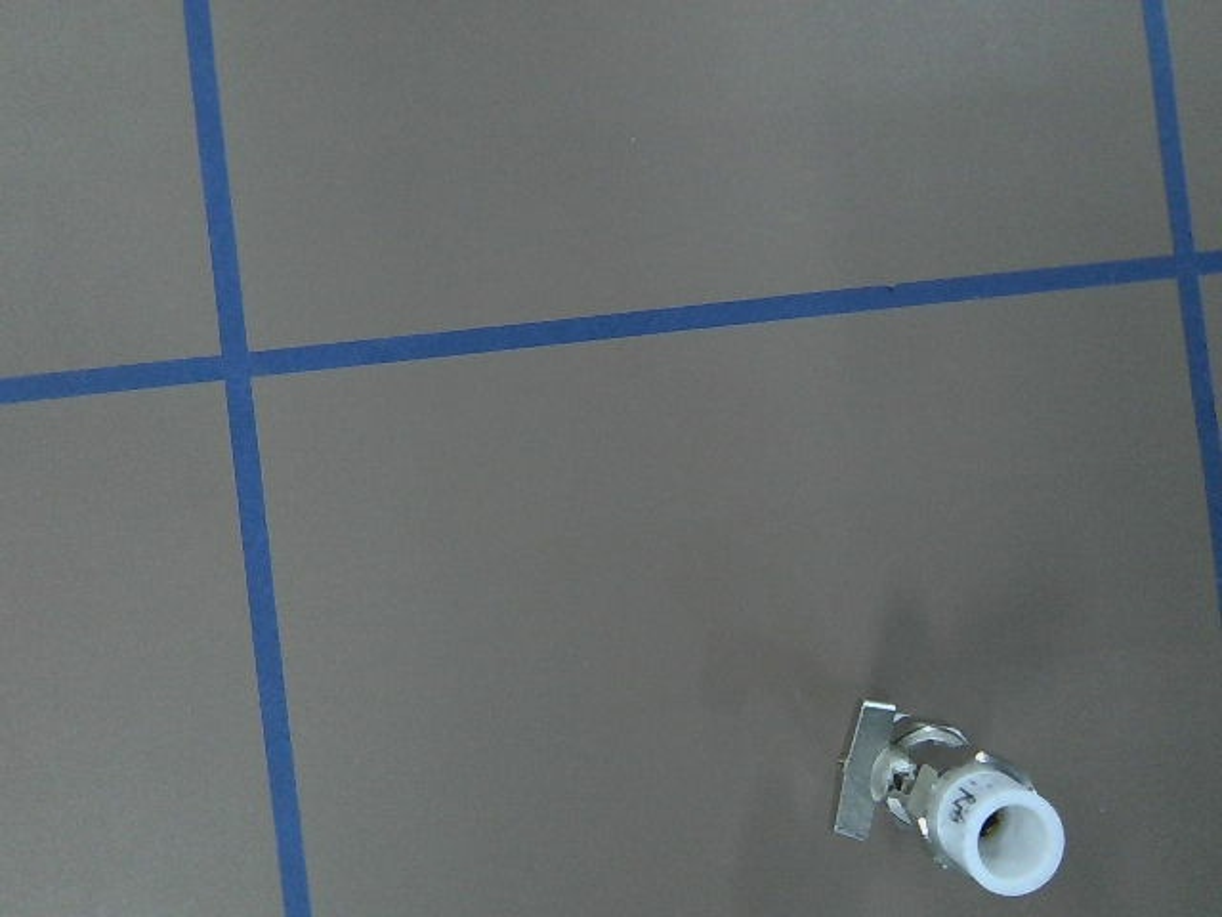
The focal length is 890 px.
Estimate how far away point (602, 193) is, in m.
0.368
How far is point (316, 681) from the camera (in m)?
0.356
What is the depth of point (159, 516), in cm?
35.2
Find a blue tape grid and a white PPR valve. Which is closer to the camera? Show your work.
Blue tape grid: pixel (1186, 266), depth ≈ 38.6 cm
White PPR valve: pixel (986, 826), depth ≈ 29.7 cm
Comparison: 29.7 < 38.6
Answer: white PPR valve
